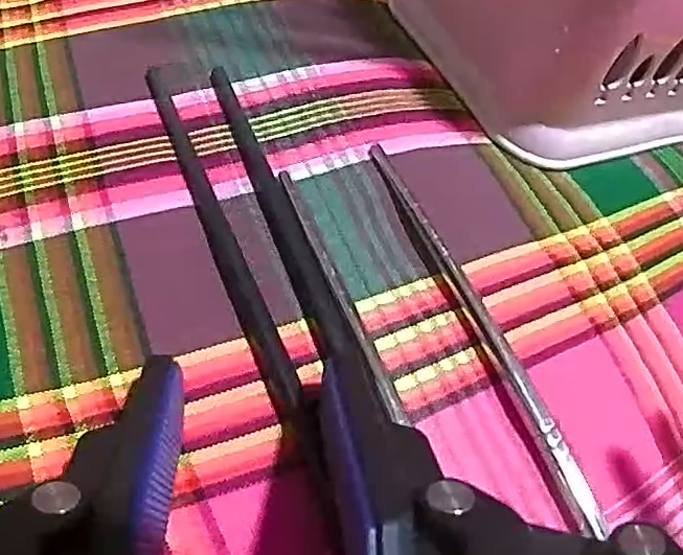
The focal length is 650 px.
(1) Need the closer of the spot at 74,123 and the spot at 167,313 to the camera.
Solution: spot at 167,313
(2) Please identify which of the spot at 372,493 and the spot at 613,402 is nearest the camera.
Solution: spot at 372,493
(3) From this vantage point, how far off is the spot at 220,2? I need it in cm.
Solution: 19.8
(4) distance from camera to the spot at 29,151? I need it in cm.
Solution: 14.9
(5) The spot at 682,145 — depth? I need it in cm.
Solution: 22.0
